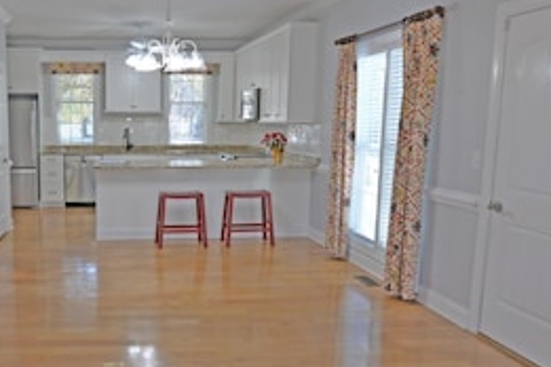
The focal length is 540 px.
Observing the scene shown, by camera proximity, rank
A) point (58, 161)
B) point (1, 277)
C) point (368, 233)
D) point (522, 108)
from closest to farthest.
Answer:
point (522, 108) → point (1, 277) → point (368, 233) → point (58, 161)

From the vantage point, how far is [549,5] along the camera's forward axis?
347cm

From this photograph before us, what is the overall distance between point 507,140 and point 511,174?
21cm

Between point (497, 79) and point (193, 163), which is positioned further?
point (193, 163)

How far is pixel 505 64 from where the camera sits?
12.5 ft

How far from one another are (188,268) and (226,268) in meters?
0.36

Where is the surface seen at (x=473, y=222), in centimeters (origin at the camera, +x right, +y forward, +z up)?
(123, 407, -27)

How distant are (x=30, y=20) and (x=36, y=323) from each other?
185 inches

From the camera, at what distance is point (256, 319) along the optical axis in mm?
3856

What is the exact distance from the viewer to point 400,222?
4.66 metres

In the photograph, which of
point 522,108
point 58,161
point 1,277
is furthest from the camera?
point 58,161

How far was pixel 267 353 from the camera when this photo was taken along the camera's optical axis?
3.32 metres

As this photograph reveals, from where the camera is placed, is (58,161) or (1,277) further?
(58,161)

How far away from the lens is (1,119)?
5.86 meters

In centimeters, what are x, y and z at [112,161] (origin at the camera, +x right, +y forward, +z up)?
(-187, 593, 25)

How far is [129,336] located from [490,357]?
2.16m

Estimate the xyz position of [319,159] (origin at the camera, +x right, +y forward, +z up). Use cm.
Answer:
(40, 644, 26)

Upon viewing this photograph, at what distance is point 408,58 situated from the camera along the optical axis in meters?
4.55

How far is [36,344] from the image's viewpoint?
3.09 meters

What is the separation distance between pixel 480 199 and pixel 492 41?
1001 mm

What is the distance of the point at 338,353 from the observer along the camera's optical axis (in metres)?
3.43

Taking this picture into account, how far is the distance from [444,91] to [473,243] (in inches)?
43.3
